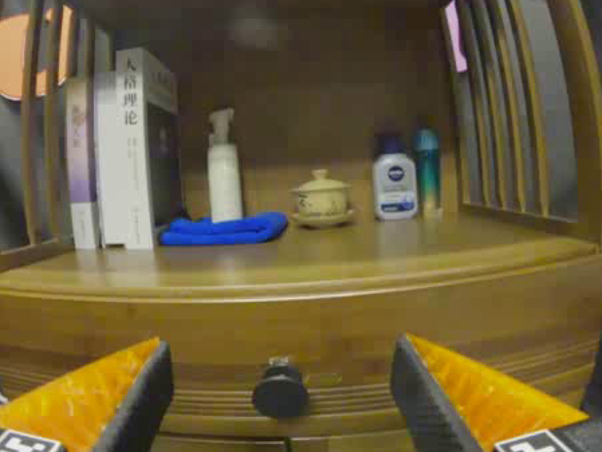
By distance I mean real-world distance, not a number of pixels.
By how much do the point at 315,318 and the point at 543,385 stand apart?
0.689 ft

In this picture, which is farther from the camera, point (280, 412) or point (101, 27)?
point (101, 27)

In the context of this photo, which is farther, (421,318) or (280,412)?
(421,318)

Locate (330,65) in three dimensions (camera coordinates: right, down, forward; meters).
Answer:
(0.046, -0.276, 0.607)

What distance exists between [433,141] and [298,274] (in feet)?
1.245

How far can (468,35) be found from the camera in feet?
1.615

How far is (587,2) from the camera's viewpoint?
78.2 cm

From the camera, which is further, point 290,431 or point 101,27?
point 101,27

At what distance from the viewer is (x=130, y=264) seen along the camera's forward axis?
391mm

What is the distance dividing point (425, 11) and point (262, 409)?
64.1 centimetres

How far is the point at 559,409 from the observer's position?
86 millimetres

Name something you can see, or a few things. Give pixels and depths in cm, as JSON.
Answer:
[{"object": "white pump bottle", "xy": [224, 165], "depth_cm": 58.2}, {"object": "blue cloth", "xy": [224, 228], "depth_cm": 49.1}, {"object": "small lidded cup", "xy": [323, 199], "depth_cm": 55.8}]

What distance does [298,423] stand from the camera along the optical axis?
0.991ft

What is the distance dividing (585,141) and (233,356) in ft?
1.110

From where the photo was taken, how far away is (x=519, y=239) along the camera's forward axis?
37.0cm

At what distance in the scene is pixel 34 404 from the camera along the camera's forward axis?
89 mm

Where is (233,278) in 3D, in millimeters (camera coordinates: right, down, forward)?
(-51, 47, 328)

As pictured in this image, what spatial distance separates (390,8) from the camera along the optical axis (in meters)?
0.561
